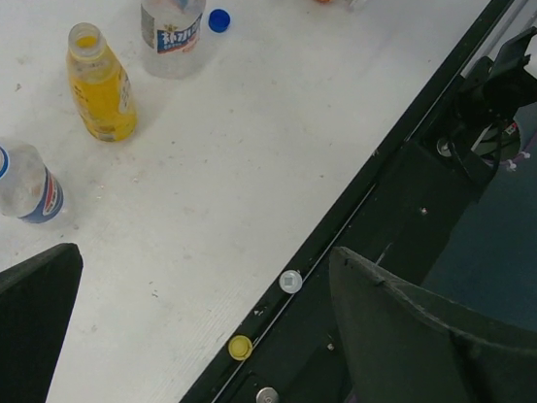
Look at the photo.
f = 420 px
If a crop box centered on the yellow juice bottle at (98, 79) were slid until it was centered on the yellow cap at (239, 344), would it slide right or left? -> Right
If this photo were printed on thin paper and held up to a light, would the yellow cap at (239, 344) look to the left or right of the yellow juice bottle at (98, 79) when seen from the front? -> Right
